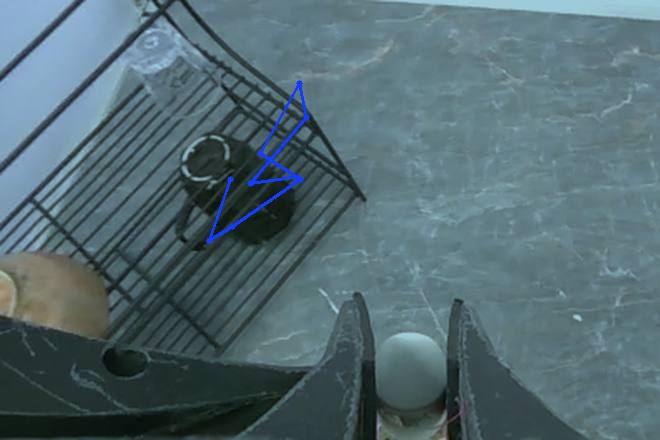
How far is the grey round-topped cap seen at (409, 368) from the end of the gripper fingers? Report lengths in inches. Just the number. 0.7
